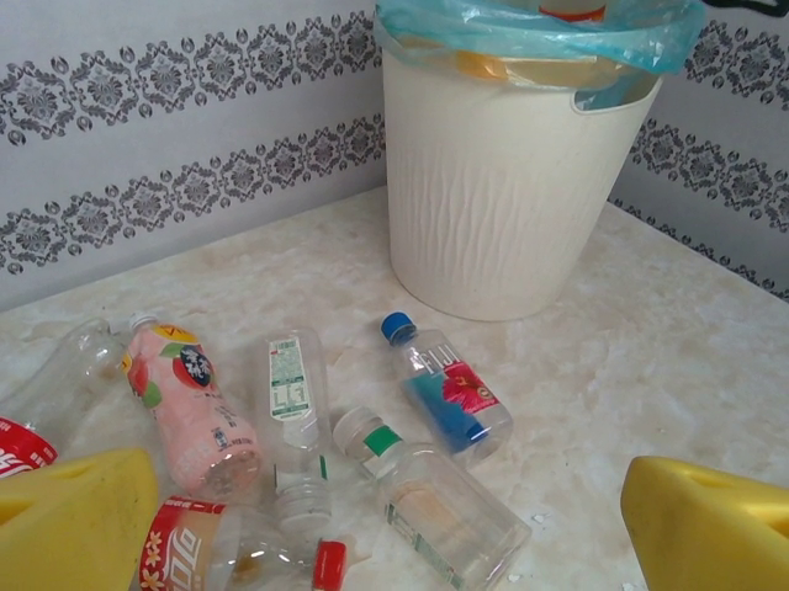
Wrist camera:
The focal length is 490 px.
Question: To grab the pink bottle seen at x=212, y=450 from the side while staying clear of the cap seen at x=333, y=553, approach from its right or left side, camera's view?
A: left B: right
Answer: A

Question: If the pink bottle seen at x=212, y=450 slid straight away from the gripper, which way would it move across this image, left or right?
A: left B: right
Answer: A

